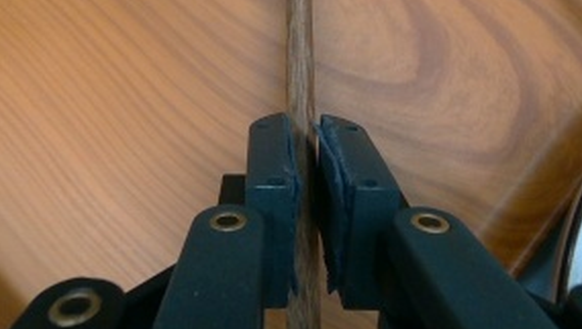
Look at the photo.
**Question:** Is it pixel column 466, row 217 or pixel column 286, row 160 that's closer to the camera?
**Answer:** Pixel column 286, row 160.

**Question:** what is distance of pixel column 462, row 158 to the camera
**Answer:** Approximately 12.5 centimetres.

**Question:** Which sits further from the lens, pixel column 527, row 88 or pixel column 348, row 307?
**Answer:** Pixel column 527, row 88.

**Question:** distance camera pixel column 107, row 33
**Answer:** Approximately 13.0 centimetres.

